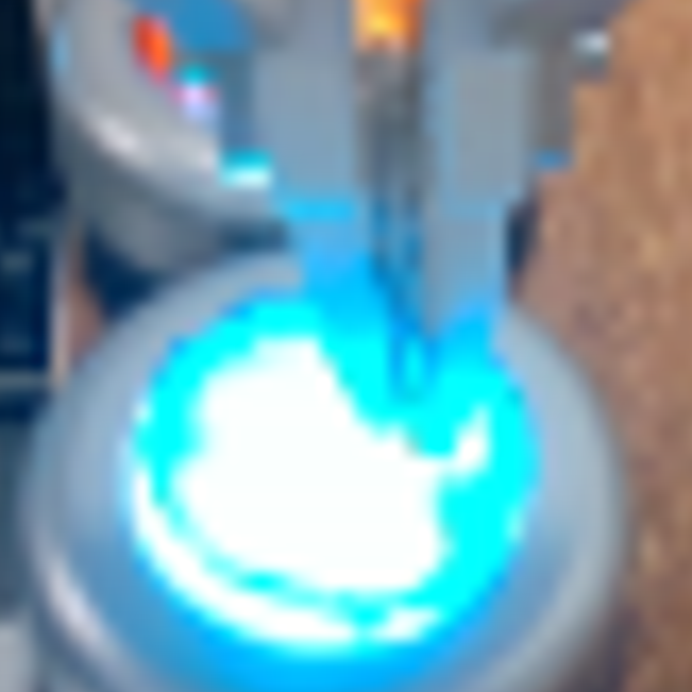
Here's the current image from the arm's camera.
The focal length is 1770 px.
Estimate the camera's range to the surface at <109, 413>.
Around 0.199 meters.
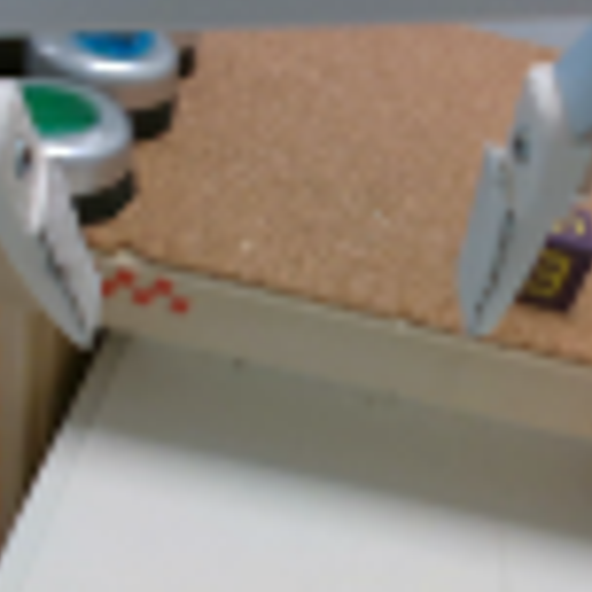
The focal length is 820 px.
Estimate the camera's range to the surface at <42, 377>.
Around 0.407 meters.
